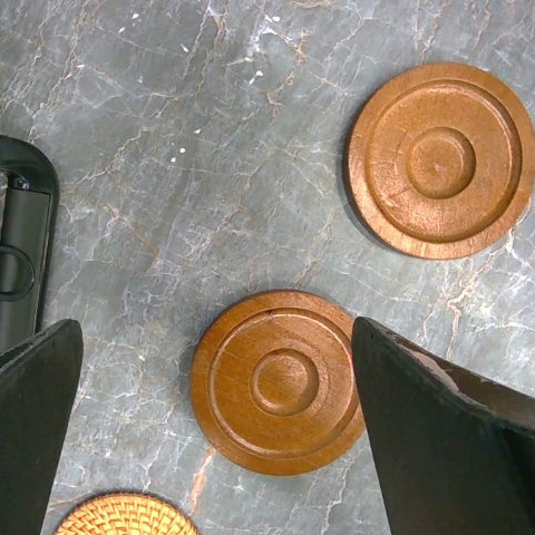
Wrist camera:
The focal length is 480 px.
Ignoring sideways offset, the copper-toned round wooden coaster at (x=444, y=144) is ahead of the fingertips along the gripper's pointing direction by 15 centimeters.
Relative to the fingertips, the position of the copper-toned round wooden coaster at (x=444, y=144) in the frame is higher.
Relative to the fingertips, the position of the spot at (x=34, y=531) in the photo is lower.
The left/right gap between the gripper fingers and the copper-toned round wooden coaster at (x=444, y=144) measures 13 centimeters to the right.
